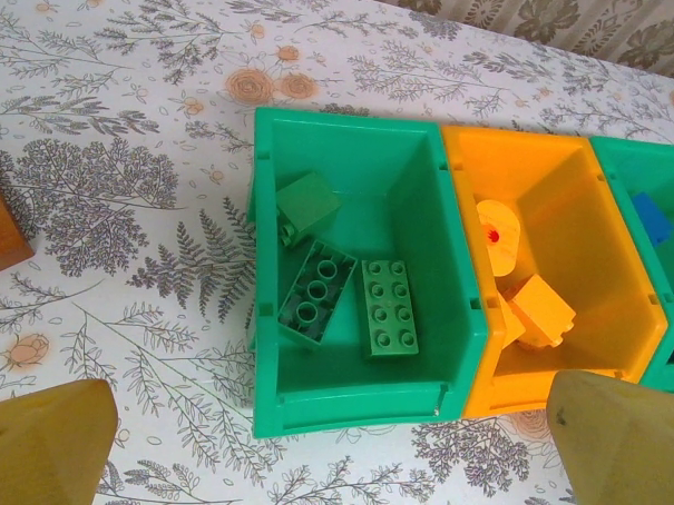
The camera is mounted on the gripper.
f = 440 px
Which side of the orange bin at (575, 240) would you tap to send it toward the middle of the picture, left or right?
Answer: right
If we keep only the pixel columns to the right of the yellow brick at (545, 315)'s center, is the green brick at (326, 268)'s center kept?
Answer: no
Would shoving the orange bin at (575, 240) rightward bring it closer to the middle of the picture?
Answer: no
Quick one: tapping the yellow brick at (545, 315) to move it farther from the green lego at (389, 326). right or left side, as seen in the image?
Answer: left
